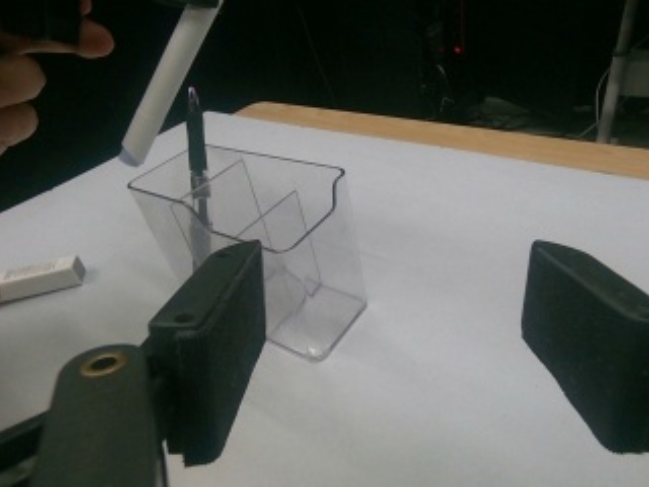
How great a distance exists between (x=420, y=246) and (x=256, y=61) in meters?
1.24

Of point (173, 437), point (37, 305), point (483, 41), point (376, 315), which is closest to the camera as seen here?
point (173, 437)

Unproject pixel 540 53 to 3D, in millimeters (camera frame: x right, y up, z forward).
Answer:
(816, 717, 1613)

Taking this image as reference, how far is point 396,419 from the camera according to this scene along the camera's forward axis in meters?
0.23

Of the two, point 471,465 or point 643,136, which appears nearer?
point 471,465

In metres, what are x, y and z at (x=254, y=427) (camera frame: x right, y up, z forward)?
(-0.037, -0.099, 0.240)

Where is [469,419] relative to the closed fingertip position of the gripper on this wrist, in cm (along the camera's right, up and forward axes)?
(5.8, -8.2, 10.7)

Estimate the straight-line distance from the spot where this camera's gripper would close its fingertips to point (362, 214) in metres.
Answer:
0.28

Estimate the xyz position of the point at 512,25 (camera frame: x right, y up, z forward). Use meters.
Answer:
(0.734, 0.853, 1.676)

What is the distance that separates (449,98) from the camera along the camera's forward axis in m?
1.98

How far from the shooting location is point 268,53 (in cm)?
143.2

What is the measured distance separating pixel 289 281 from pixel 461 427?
11.4 cm

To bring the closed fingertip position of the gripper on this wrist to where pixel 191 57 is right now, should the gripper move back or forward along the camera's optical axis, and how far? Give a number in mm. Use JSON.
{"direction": "forward", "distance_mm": 97}

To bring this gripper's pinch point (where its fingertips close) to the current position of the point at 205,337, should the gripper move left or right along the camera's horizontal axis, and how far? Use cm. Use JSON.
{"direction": "left", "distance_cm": 3.3}

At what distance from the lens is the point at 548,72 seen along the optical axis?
1.61 meters

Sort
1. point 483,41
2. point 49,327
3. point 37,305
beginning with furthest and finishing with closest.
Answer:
1. point 483,41
2. point 37,305
3. point 49,327

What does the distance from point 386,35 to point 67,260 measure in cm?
138.1

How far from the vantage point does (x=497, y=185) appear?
0.39 m

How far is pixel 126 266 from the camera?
390 mm

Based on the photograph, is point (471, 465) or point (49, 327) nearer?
point (471, 465)

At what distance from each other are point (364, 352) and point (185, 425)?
0.20 meters

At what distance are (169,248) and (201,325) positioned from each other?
0.771 ft

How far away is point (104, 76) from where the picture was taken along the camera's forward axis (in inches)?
39.18

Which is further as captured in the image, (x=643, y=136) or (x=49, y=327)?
(x=643, y=136)

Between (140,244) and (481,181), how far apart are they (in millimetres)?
319

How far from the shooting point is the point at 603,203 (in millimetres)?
337

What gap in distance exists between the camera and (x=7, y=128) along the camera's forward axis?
0.720 ft
